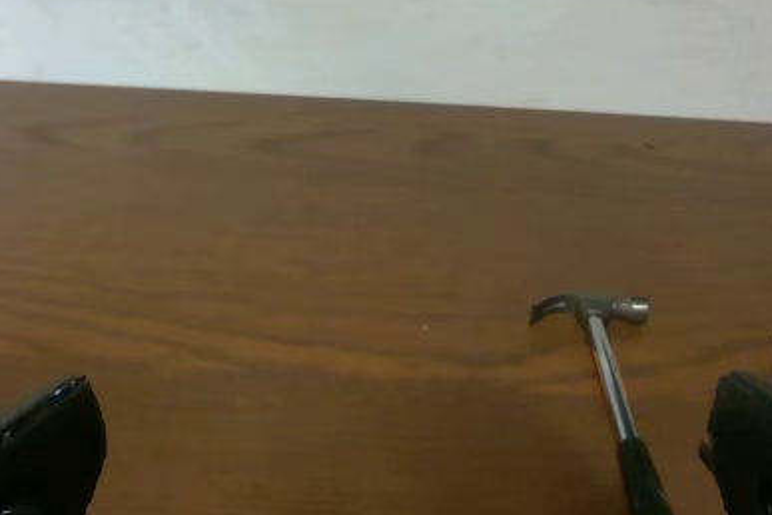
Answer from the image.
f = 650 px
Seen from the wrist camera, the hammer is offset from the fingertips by 0.111 m to the right.
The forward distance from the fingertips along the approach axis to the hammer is 0.228 m.
